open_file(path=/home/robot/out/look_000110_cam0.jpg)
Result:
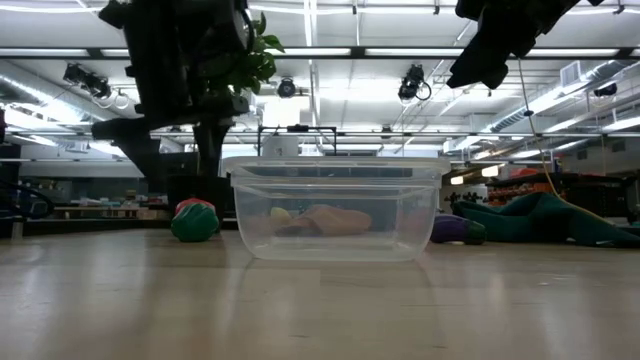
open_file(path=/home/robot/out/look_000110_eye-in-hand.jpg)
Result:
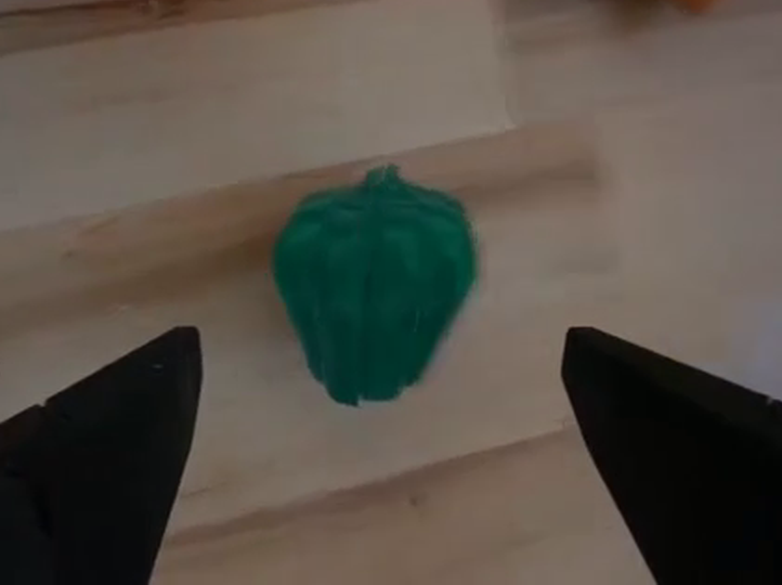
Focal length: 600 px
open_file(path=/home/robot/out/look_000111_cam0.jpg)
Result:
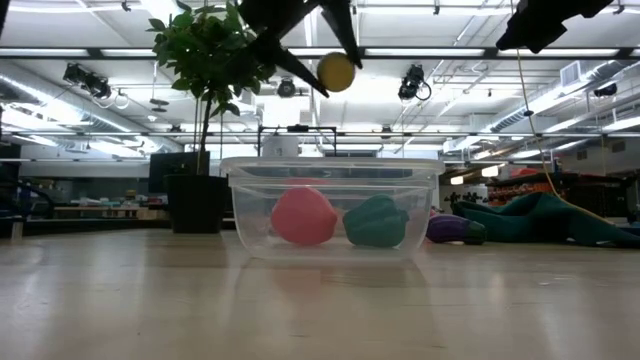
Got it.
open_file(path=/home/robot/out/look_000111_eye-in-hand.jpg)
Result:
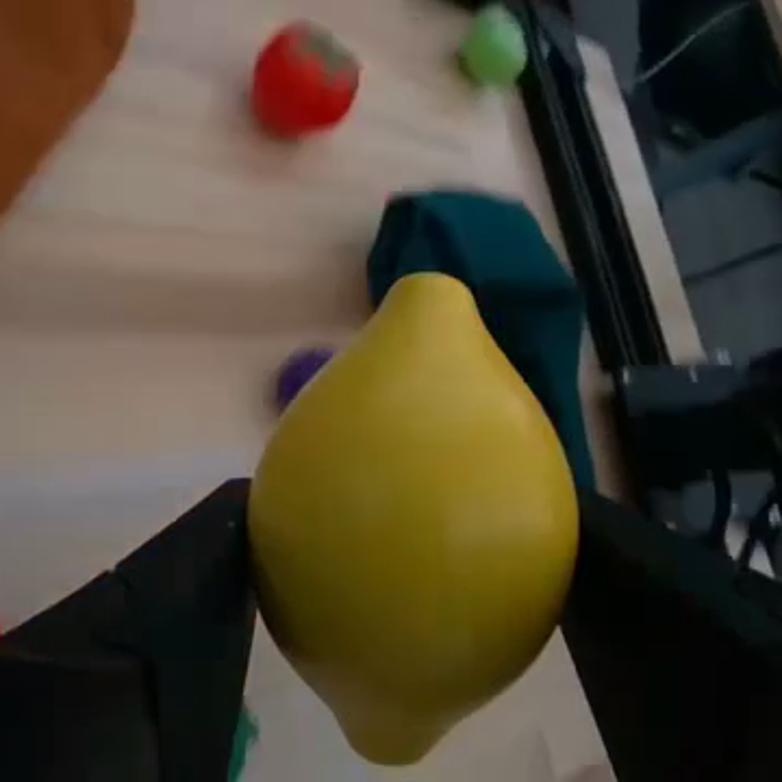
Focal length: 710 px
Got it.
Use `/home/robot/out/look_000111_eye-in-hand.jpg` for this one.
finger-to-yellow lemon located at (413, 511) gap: 0.03 m
